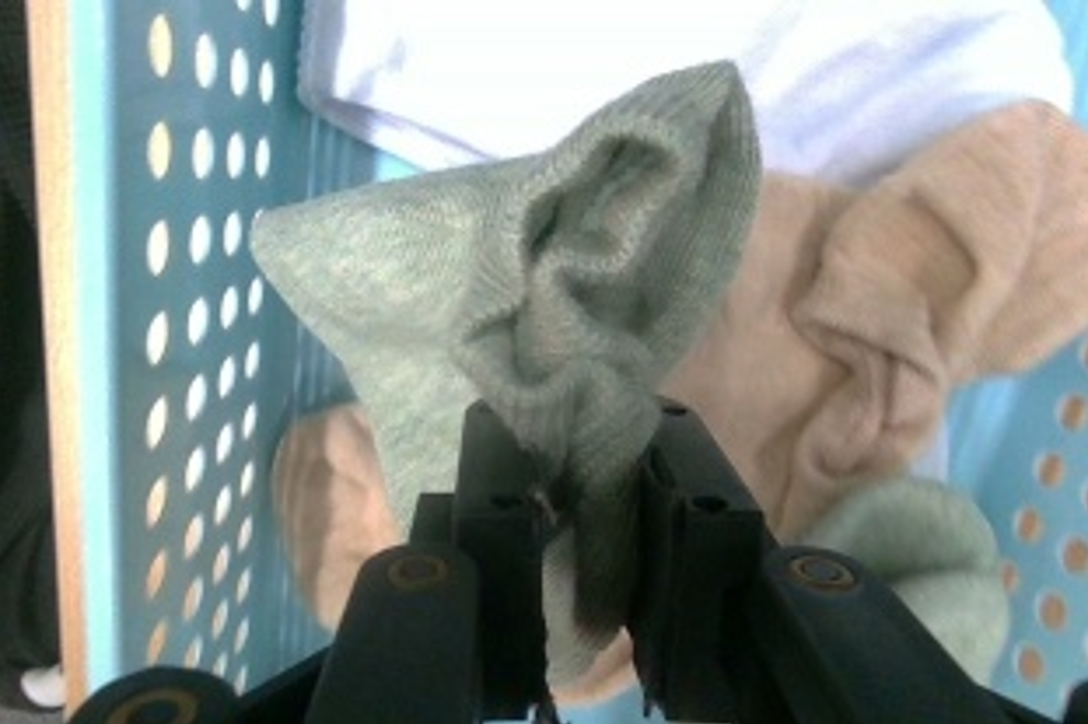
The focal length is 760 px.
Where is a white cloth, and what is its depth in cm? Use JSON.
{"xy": [456, 78], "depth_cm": 16.3}
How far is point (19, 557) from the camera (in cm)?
26.3
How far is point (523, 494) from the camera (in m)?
0.083
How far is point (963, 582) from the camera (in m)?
0.173
